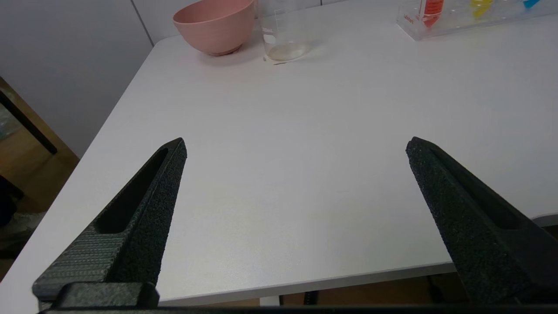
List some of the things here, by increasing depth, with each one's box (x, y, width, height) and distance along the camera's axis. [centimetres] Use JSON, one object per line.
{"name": "clear glass beaker", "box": [256, 0, 54, 61], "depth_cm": 44.3}
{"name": "pink bowl", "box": [173, 0, 82, 55], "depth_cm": 45.1}

